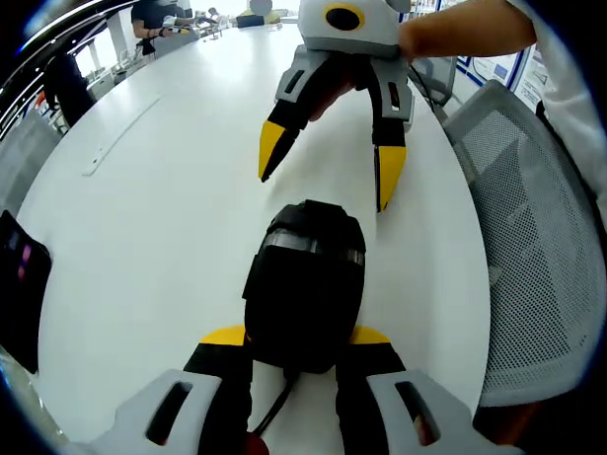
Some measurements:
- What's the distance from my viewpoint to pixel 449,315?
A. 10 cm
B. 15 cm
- B
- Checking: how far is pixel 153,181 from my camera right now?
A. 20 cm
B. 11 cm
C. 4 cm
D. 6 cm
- A
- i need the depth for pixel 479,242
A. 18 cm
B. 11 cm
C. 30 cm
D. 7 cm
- A
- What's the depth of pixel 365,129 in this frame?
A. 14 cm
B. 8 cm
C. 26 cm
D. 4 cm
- C
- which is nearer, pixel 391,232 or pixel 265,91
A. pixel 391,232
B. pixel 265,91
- A
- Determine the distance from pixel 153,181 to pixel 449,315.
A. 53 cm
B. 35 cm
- B
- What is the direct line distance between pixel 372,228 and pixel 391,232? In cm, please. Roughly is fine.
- 2 cm
